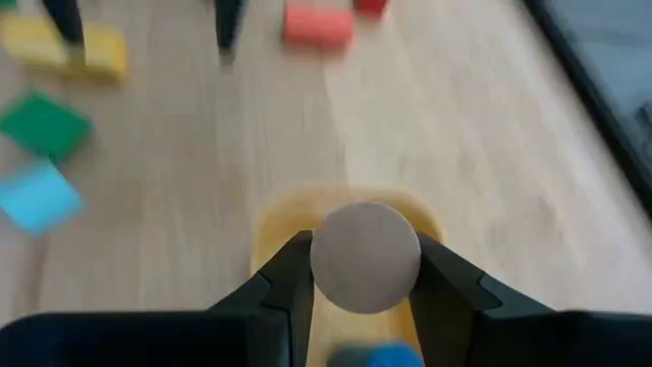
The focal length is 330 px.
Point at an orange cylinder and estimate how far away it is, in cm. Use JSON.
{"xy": [318, 24], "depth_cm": 28.2}
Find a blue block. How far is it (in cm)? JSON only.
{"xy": [42, 200], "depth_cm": 17.7}
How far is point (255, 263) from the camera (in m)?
0.187
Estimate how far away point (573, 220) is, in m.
0.292
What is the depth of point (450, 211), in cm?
26.2
